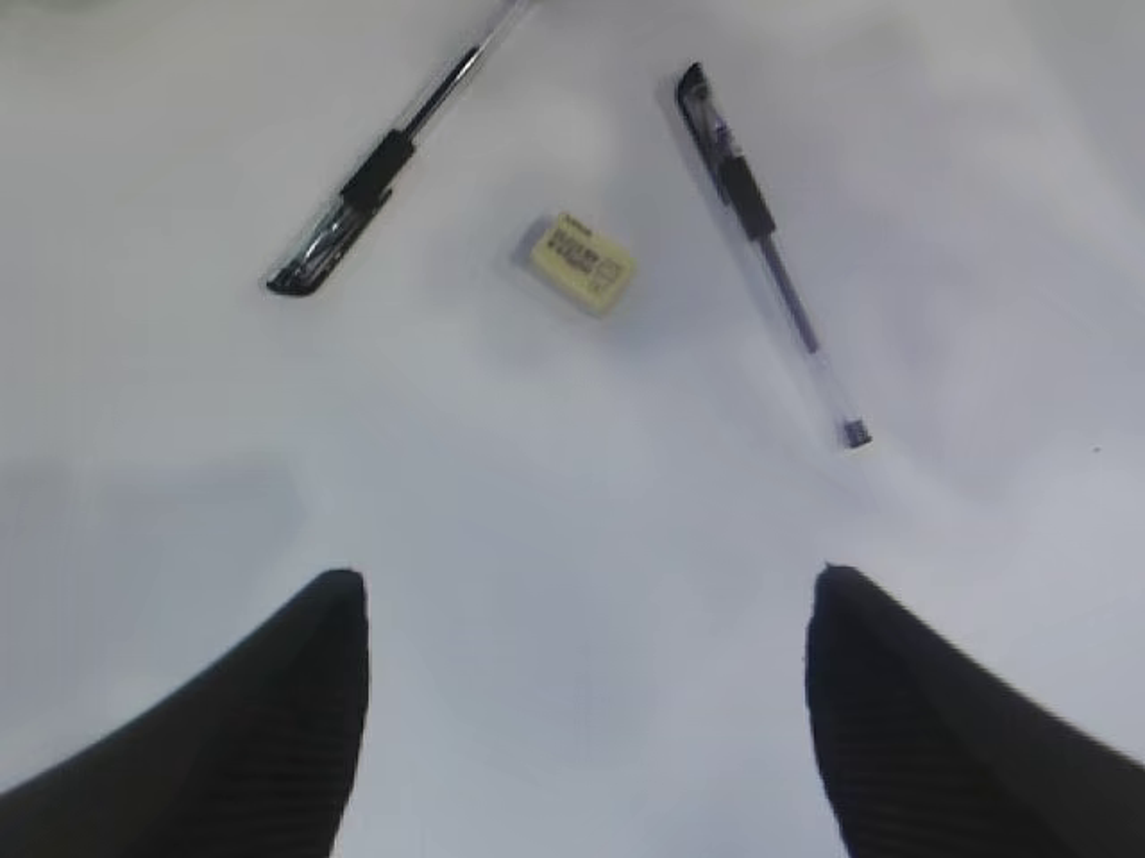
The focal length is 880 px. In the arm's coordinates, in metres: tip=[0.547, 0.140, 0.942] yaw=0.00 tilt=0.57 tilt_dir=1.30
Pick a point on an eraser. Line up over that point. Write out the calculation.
Eraser: at (578, 263)
Where the gripper would land: (495, 591)
Offset right in the image ≈ 0.025 m
Offset up in the image ≈ 0.108 m
Image right, in the arm's axes = (cos(yaw), sin(yaw)) = (cos(0.00), sin(0.00)) = (1.000, 0.000)
Image up, in the arm's axes = (-sin(yaw), cos(yaw)) = (0.000, 1.000)
Move = offset right × image right + offset up × image up = 0.025 × (1.000, 0.000) + 0.108 × (0.000, 1.000) = (0.025, 0.108) m
New position = tip + move = (0.547, 0.140) + (0.025, 0.108) = (0.572, 0.248) m
Distance to move = √(0.025² + 0.108²) = 0.111 m
Already lined up (within 0.02 m)? 0.111 ≥ 0.02, so no
